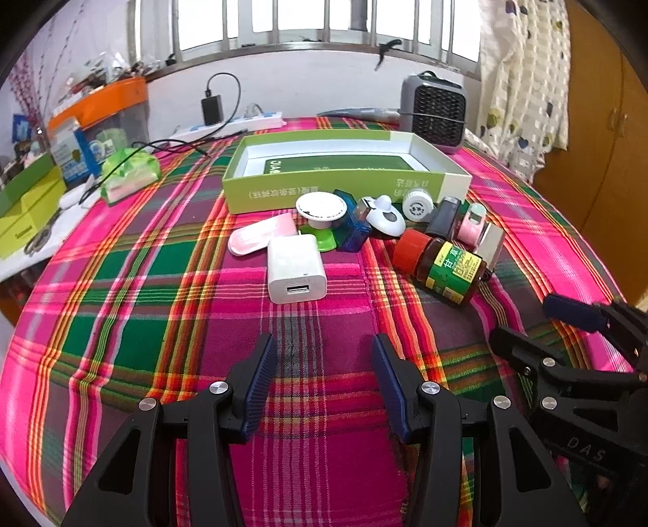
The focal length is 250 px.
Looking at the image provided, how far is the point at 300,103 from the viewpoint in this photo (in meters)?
0.581

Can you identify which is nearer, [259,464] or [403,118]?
[259,464]

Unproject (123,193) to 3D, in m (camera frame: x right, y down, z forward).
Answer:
(-0.278, -0.114, 0.251)

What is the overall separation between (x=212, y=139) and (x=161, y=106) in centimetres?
32.4

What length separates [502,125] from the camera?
49.2cm

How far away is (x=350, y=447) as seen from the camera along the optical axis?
0.296 ft

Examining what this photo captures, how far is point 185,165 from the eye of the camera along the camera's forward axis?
320 millimetres

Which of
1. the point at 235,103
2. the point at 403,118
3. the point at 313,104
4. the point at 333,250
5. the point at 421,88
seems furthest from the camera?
the point at 313,104

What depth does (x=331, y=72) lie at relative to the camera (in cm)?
52.6

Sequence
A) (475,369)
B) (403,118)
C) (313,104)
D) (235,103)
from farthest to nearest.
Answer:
(313,104) > (235,103) > (403,118) > (475,369)

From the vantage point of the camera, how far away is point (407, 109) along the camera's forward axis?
310 mm

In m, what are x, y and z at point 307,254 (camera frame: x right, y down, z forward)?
(-0.009, -0.013, 0.146)

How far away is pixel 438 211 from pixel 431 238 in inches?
1.90

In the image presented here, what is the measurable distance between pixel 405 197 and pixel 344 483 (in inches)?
7.98

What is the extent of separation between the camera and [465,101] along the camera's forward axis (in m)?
0.280

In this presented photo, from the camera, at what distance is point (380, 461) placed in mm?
85

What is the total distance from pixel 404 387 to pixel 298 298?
83 mm

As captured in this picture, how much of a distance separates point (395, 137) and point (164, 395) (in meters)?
0.379

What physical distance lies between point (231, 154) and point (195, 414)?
36.1cm

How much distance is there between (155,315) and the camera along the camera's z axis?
0.136m

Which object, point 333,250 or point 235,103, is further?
point 235,103

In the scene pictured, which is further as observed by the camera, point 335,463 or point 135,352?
point 135,352

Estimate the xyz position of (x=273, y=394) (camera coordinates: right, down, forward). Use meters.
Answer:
(-0.024, 0.056, 0.107)
